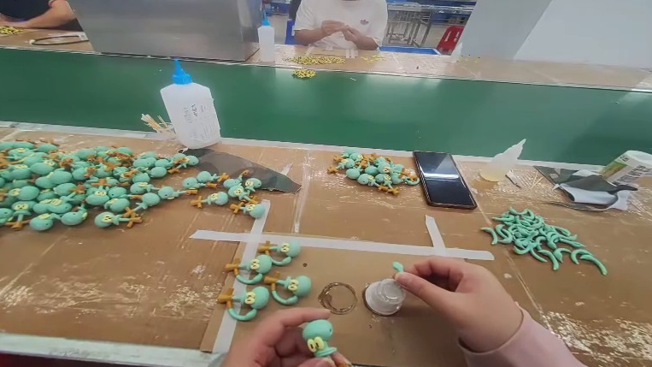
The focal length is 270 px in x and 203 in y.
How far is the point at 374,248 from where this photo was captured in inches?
14.97

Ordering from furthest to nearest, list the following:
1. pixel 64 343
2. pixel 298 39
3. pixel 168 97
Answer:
pixel 298 39 > pixel 168 97 > pixel 64 343

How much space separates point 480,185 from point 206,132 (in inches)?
20.57

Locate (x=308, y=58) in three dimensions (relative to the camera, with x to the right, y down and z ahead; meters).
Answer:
(-0.072, -0.671, 1.005)

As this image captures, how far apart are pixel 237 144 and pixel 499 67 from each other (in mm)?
1276

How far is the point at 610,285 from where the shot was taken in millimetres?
387

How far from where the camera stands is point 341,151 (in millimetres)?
530

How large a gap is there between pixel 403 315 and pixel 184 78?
0.53 metres

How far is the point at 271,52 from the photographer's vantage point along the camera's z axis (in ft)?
3.16

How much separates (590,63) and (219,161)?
1.83 meters

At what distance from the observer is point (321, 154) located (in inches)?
20.69

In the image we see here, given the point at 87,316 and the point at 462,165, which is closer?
the point at 87,316

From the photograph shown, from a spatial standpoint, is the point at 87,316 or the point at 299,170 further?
the point at 299,170

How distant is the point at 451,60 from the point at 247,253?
4.443 feet

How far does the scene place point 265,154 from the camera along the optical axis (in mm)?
514

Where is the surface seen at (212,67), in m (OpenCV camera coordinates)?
(-0.532, -0.715, 1.146)

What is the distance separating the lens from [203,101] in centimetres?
44.5

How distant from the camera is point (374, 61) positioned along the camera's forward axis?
108.5 cm

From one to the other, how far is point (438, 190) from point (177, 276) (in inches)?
16.42

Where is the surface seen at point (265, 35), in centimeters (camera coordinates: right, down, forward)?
(-22.7, -72.9, 89.7)

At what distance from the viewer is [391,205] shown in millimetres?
454

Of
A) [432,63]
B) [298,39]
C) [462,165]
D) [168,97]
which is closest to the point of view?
[168,97]
